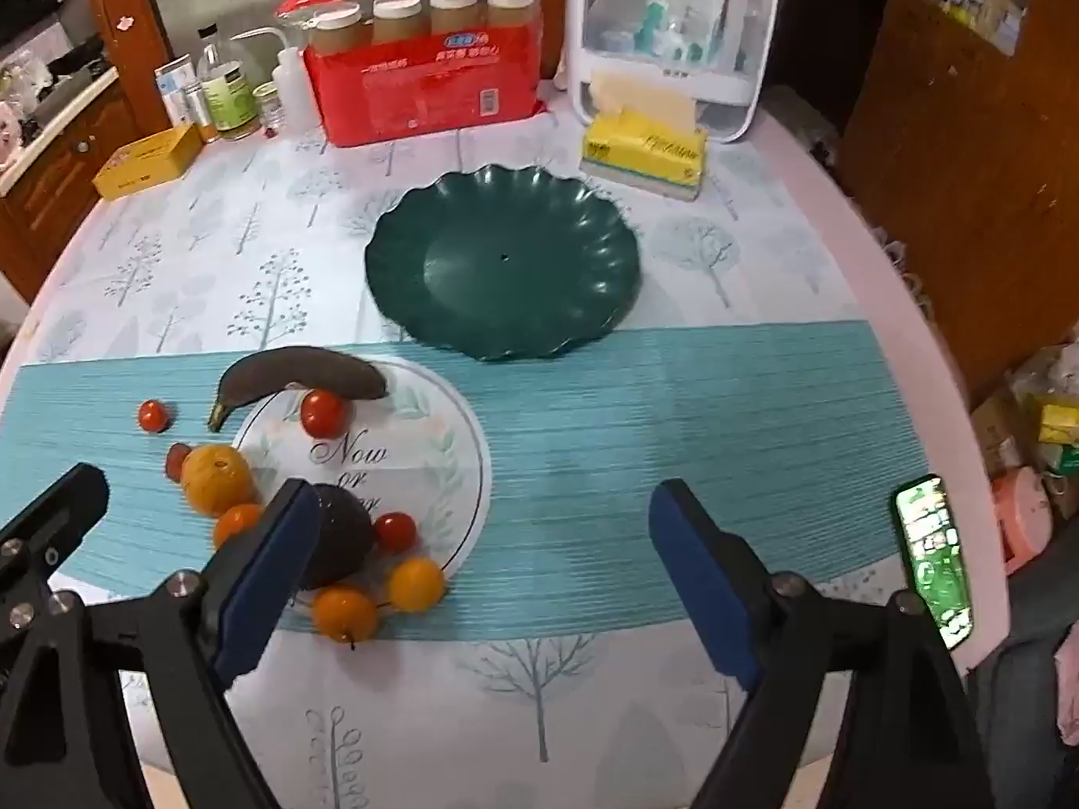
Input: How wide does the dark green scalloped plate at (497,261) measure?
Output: 239 mm
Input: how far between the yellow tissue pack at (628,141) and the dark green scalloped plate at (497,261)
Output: 206 mm
